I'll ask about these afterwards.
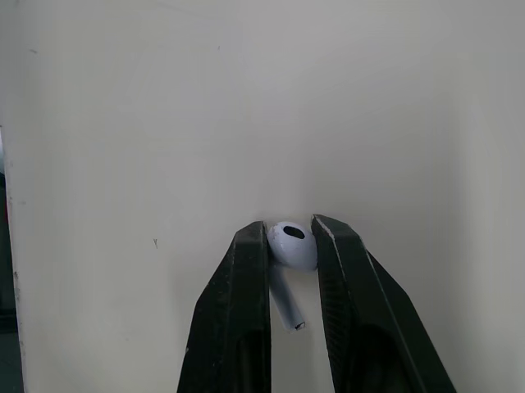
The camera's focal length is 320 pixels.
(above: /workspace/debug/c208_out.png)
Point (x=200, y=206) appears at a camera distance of 10.4 cm.
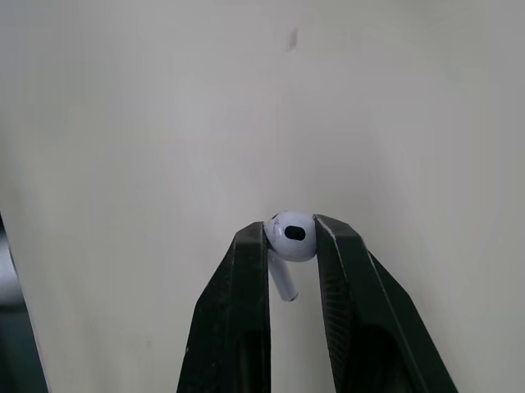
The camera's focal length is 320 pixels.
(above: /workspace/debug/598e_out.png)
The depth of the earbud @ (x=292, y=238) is 9.1 cm.
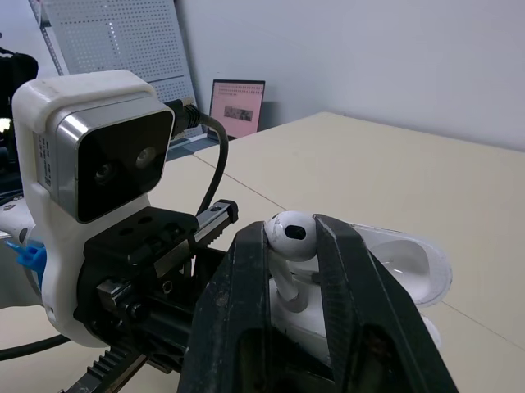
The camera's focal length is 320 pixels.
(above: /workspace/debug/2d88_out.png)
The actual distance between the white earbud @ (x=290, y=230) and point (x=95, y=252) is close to 7.8 cm.
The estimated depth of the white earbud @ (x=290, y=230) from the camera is 9.3 cm.
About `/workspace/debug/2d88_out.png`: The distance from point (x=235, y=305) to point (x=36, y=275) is 13.5 cm.
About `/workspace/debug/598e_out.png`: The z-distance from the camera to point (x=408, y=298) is 6.5 cm.
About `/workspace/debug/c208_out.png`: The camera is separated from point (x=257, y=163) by 10.1 cm.
